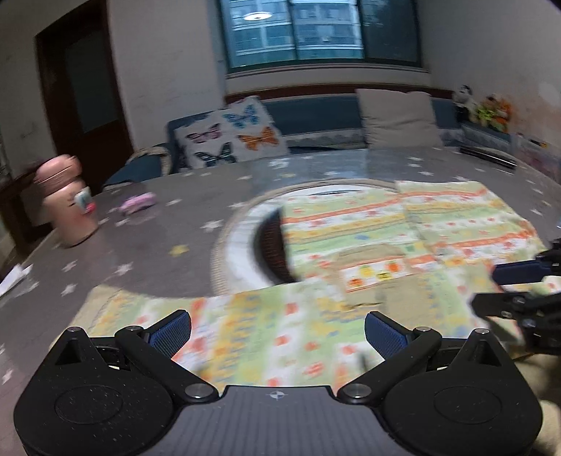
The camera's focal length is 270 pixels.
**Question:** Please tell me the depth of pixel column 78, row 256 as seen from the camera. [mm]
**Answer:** Roughly 332 mm.

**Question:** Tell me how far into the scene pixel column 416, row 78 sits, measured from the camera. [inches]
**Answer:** 87.7 in or so.

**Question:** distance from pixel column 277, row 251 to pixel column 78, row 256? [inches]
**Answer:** Around 12.3 in.

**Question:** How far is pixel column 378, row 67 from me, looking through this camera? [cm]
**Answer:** Pixel column 378, row 67 sits about 218.5 cm away.

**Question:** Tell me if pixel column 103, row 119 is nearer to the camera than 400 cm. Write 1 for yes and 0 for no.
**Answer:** 1

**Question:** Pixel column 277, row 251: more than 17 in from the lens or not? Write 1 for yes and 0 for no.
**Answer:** 0

